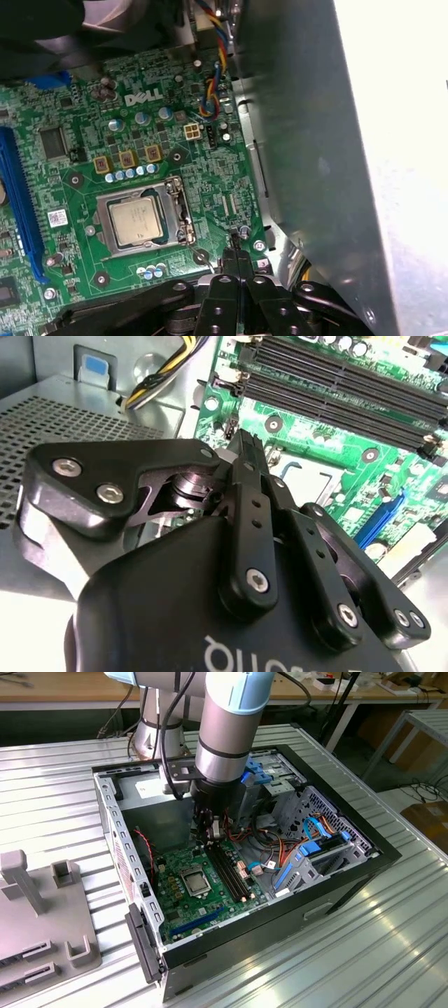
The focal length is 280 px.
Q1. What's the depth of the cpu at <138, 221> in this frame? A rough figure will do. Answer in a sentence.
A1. From the viewpoint of this photo, the cpu at <138, 221> is 197 mm away.

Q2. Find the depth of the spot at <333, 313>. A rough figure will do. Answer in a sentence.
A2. From where the picture was taken, the spot at <333, 313> is about 94 mm away.

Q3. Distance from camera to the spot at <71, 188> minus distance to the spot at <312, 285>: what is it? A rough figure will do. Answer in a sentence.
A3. The distance from the camera to the spot at <71, 188> minus the distance to the spot at <312, 285> comes out to 92 mm.

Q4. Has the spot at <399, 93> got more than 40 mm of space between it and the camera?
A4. yes

